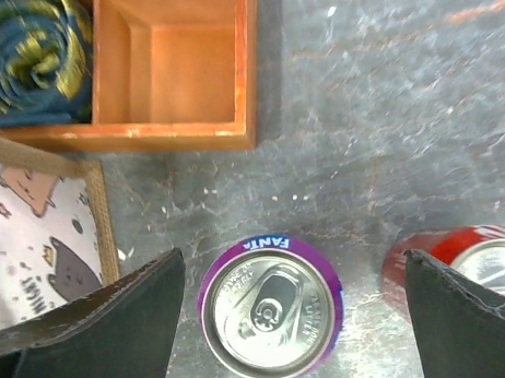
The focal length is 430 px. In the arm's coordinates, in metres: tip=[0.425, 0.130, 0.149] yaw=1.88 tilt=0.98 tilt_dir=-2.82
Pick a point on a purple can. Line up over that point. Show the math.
Purple can: at (270, 297)
Going straight down, the gripper lands at: (295, 263)
Offset right in the picture ≈ -0.010 m
Offset up in the picture ≈ -0.014 m
Picture right, in the arm's axes = (cos(yaw), sin(yaw)) = (cos(1.88), sin(1.88)) = (-0.304, 0.953)
Picture up, in the arm's axes = (-sin(yaw), cos(yaw)) = (-0.953, -0.304)
Move = offset right × picture right + offset up × picture up = -0.010 × (-0.304, 0.953) + (-0.014) × (-0.953, -0.304) = (0.016, -0.005) m
Goal = tip + move = (0.425, 0.130) + (0.016, -0.005) = (0.441, 0.125) m
Length of the move = √(0.016² + (-0.005)²) = 0.017 m
Lined up already (within 0.02 m)? 0.017 < 0.02, so yes
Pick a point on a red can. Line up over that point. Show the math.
Red can: at (493, 256)
Going straight down, the gripper lands at: (295, 263)
Offset right in the picture ≈ 0.081 m
Offset up in the picture ≈ 0.004 m
Picture right, in the arm's axes = (cos(yaw), sin(yaw)) = (cos(1.88), sin(1.88)) = (-0.304, 0.953)
Picture up, in the arm's axes = (-sin(yaw), cos(yaw)) = (-0.953, -0.304)
Move = offset right × picture right + offset up × picture up = 0.081 × (-0.304, 0.953) + 0.004 × (-0.953, -0.304) = (-0.028, 0.076) m
Goal = tip + move = (0.425, 0.130) + (-0.028, 0.076) = (0.397, 0.206) m
Length of the move = √((-0.028)² + 0.076²) = 0.081 m
Lined up already (within 0.02 m)? 0.081 ≥ 0.02, so no
